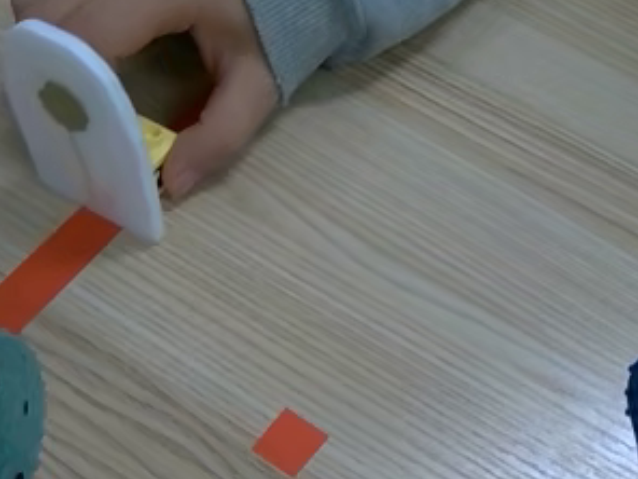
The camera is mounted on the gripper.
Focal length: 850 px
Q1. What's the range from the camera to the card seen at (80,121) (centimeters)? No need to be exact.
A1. roughly 32cm

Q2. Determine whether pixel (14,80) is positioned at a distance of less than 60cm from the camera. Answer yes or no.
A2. yes

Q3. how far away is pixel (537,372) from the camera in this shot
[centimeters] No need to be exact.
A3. roughly 32cm

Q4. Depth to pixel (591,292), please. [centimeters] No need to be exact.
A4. roughly 34cm

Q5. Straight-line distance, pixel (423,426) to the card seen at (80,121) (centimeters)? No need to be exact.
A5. roughly 16cm

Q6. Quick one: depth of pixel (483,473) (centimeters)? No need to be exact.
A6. roughly 29cm

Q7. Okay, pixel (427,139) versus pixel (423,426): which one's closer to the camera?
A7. pixel (423,426)

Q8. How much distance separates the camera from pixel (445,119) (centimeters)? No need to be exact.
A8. roughly 39cm

